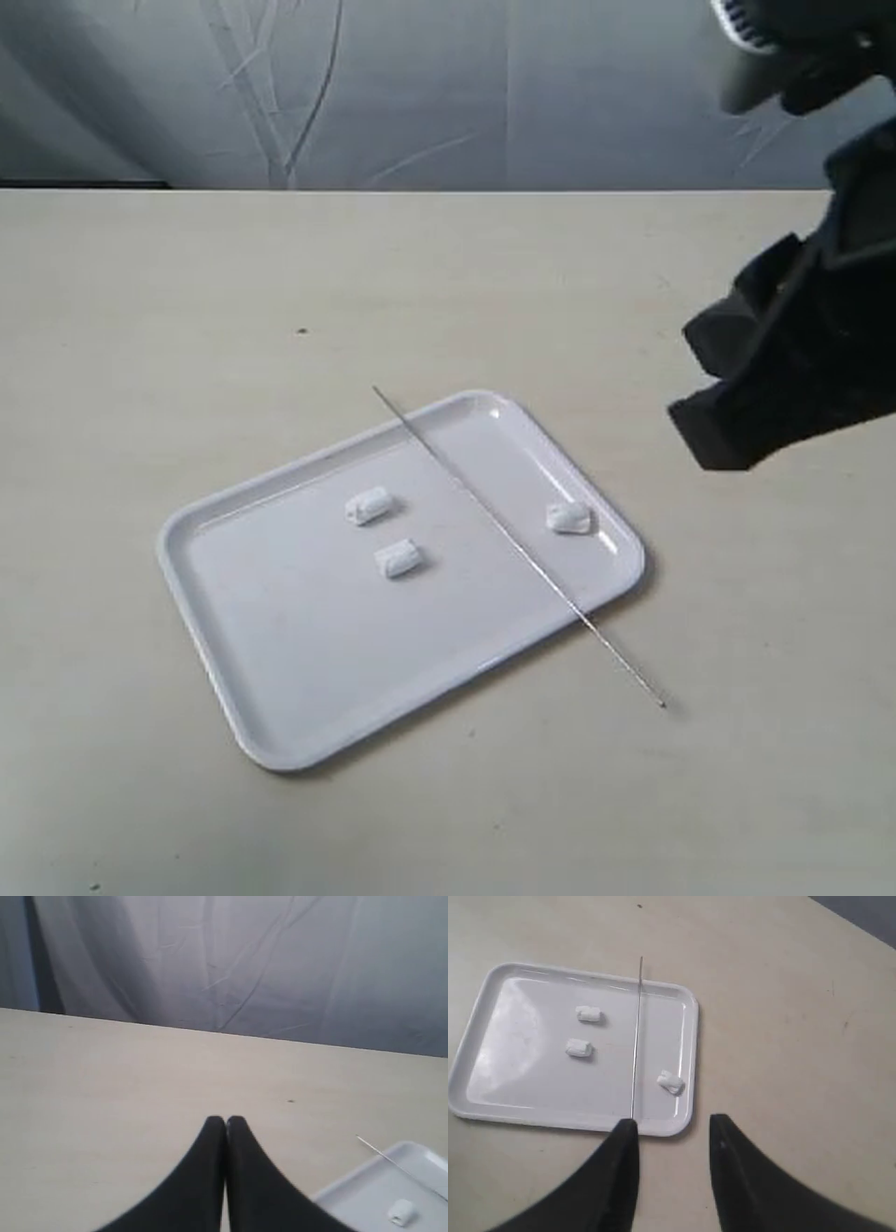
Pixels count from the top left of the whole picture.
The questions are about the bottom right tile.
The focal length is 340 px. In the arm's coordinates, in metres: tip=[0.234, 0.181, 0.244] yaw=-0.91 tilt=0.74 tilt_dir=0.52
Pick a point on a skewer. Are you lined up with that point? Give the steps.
Skewer: pixel (636, 1036)
Where the gripper would land if lowered vertically: (635, 1173)
Offset right in the picture ≈ -0.006 m
Offset up in the picture ≈ 0.159 m
Picture right, in the arm's axes = (cos(yaw), sin(yaw)) = (cos(-0.91), sin(-0.91)) = (0.614, -0.790)
Picture up, in the arm's axes = (-sin(yaw), cos(yaw)) = (0.790, 0.614)
Move = offset right · picture right + offset up · picture up = -0.006 · (0.614, -0.790) + 0.159 · (0.790, 0.614) = (0.122, 0.102) m
Target = tip + move = (0.234, 0.181) + (0.122, 0.102) = (0.356, 0.283) m
Length of the move = √(0.122² + 0.102²) = 0.159 m
Lined up (within 0.02 m)? 0.159 ≥ 0.02, so no
